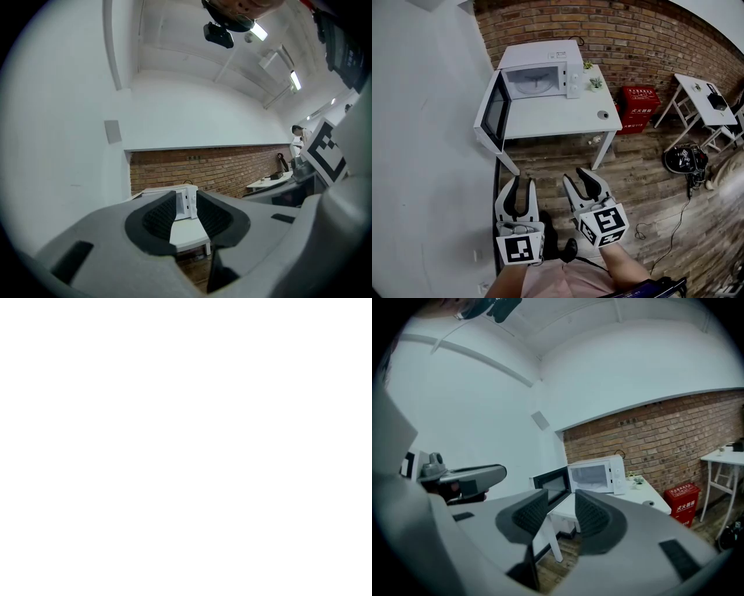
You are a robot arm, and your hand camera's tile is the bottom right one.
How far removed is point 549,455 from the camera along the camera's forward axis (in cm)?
101.1

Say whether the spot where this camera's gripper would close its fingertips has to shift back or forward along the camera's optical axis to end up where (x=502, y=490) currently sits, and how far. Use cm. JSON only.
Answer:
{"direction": "forward", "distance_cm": 45.5}

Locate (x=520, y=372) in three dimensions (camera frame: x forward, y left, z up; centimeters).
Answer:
(89.7, 50.7, 97.0)

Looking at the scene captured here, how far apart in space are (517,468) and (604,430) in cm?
95.2

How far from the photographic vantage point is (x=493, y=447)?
0.591m

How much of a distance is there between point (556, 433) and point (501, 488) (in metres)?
0.834

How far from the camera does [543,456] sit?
1030 millimetres

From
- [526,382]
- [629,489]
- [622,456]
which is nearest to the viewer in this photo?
[629,489]

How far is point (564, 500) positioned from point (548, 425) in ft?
2.684

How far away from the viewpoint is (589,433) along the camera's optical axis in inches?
38.83

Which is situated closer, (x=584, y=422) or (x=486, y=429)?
(x=486, y=429)

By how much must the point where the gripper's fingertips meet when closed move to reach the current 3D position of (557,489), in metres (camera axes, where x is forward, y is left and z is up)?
(0.474, 0.003, -0.246)

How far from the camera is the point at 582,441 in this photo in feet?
3.373

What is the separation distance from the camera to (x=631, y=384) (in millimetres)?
570

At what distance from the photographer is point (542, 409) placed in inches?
39.40

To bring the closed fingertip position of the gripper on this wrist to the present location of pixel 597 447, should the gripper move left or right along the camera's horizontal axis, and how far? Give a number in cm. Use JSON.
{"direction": "right", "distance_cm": 43.0}

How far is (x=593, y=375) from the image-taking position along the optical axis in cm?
76.4

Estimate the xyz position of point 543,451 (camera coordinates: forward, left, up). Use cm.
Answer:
(104.6, 19.3, -5.7)

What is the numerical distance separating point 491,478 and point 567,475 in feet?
2.082

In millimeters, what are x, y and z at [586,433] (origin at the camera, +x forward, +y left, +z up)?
(1002, -325, 150)

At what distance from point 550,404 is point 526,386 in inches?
17.81

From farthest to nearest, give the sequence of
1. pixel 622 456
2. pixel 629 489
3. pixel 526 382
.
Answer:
1. pixel 526 382
2. pixel 622 456
3. pixel 629 489

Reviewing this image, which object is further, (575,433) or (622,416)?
(575,433)

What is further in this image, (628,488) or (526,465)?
(526,465)

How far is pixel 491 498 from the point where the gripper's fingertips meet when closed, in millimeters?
681

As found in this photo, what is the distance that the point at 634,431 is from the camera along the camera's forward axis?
71.8cm

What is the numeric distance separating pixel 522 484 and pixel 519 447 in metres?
0.340
